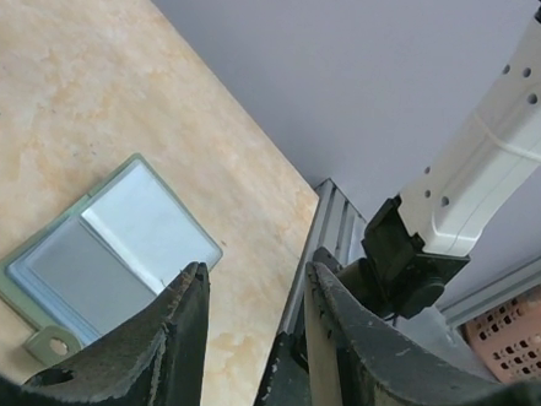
In camera coordinates, the card holder @ (107, 249) has a depth of 336 millimetres.
Along the camera's viewing axis, the spot at pixel (418, 79) is 742 millimetres out.
The camera depth at the spot at pixel (232, 162) is 598 millimetres.
Ranking the spot at pixel (195, 353) and the spot at pixel (130, 253) by depth, the farther comes out as the spot at pixel (130, 253).
The camera sees the spot at pixel (369, 303) at a depth of 503 millimetres.
In this image, the depth of the spot at pixel (146, 373) is roughly 74 millimetres.
From where the picture was taken, the spot at pixel (326, 117) is about 788 millimetres away.
